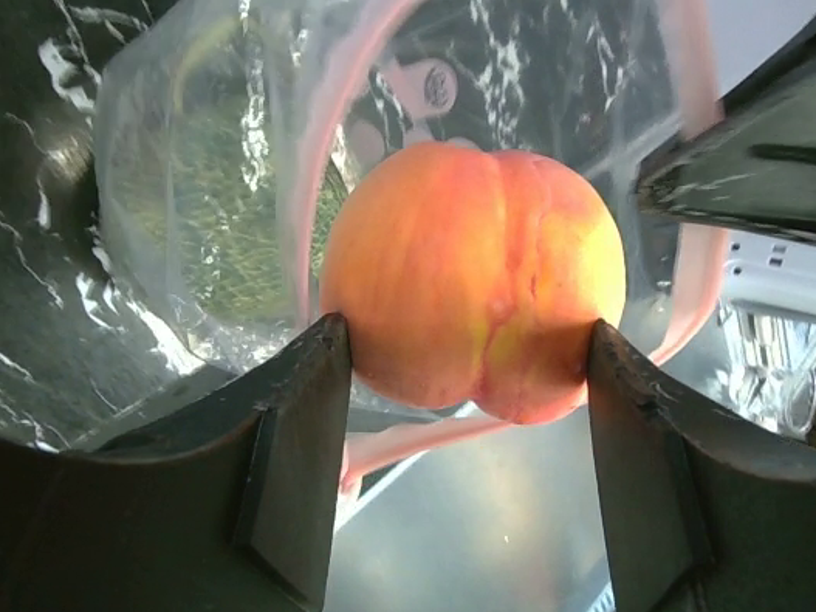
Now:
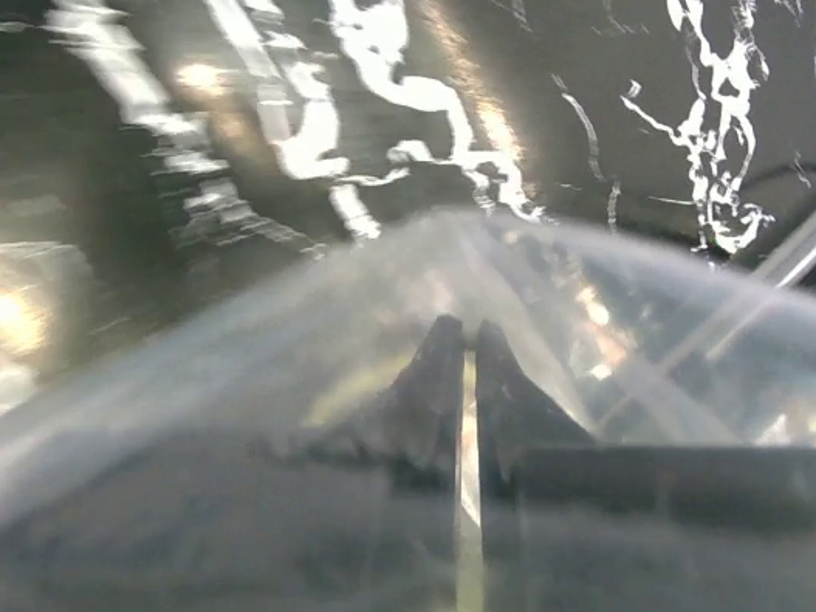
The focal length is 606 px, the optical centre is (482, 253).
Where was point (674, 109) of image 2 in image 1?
[474, 64]
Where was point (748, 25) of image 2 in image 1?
[516, 31]
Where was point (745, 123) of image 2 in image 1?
[517, 87]
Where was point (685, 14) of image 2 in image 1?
[479, 14]
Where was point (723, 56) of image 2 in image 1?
[502, 44]
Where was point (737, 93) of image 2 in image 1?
[512, 68]
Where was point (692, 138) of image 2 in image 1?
[486, 85]
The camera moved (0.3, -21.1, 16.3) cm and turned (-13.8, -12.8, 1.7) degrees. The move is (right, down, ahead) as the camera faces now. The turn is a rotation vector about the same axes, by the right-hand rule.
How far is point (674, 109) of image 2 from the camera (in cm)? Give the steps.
In image 1: (474, 64)
Lens distortion: small
With the camera's turn undone = (474, 64) rotated by (13.8, 12.8, -1.7) degrees = (610, -122)
Disparity in y = -122 − 109 = -231 px
Pixels from centre = -122 − 253 = -375 px
Depth = (focal length × move down − pixels from centre × move ahead) ÷ disparity = (606 × (-21.1) − (-375) × 16.3) ÷ (-231) = (-12786.6 − (-6112.5)) ÷ (-231) = -6674.1 ÷ (-231) = 28.9 cm
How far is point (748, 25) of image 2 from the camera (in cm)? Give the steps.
In image 1: (516, 31)
Lens distortion: small
With the camera's turn undone = (516, 31) rotated by (13.8, 12.8, -1.7) degrees = (661, -172)
Disparity in y = -172 − 25 = -197 px
Pixels from centre = -172 − 253 = -425 px
Depth = (focal length × move down − pixels from centre × move ahead) ÷ disparity = (606 × (-21.1) − (-425) × 16.3) ÷ (-197) = (-12786.6 − (-6927.5)) ÷ (-197) = -5859.1 ÷ (-197) = 29.7 cm
